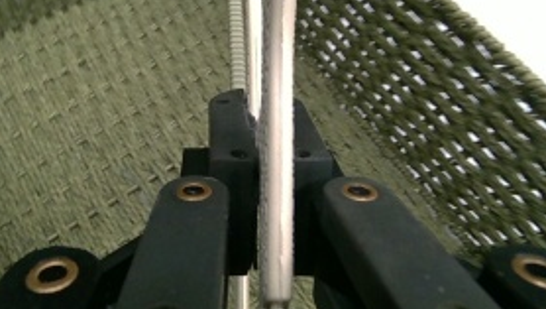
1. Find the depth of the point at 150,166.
26.7 cm
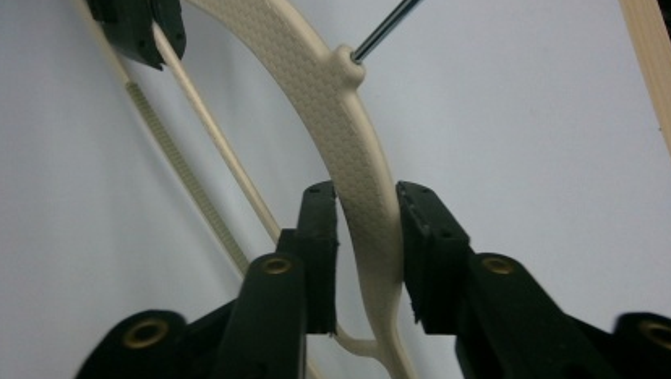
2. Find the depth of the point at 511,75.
27.0 cm
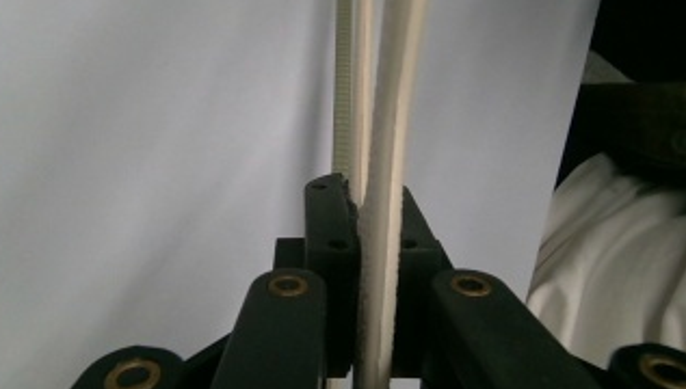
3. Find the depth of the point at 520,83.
24.4 cm
